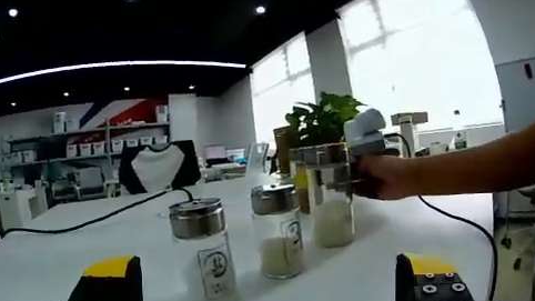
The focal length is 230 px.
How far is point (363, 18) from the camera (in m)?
2.377
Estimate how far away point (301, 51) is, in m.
3.385
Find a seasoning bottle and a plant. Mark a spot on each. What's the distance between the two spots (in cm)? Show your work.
Seasoning bottle: at (274, 202), depth: about 20.8 cm
Plant: at (319, 123), depth: about 102.2 cm
Offset across the image: about 28.3 cm
Depth offset = 102.2 - 20.8 = 81.4 cm
Distance = sqrt(offset across the image^2 + depth offset^2) = sqrt(28.3^2 + 81.4^2) = 86.2 cm
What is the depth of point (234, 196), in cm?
72.6
